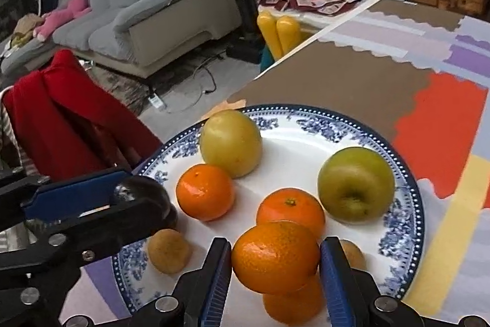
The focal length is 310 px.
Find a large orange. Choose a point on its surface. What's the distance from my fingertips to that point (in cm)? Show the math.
Where the fingertips would meet: pixel (277, 248), depth ≈ 12.9 cm
Large orange: pixel (288, 203), depth ≈ 17.5 cm
Forward = object depth − fingertip depth = 17.5 − 12.9 = 4.6 cm
Right of the fingertips ≈ 0.6 cm
Down from the fingertips ≈ -1.4 cm
Straight-line distance = √(forward² + right² + down²) = √(4.6² + 0.6² + (-1.4)²) = 4.8 cm
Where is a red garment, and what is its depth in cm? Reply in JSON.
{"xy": [74, 128], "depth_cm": 37.9}
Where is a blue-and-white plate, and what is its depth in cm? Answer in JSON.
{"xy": [299, 135], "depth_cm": 25.5}
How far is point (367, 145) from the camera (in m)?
0.231
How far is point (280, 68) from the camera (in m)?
0.350
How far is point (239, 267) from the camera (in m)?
0.112
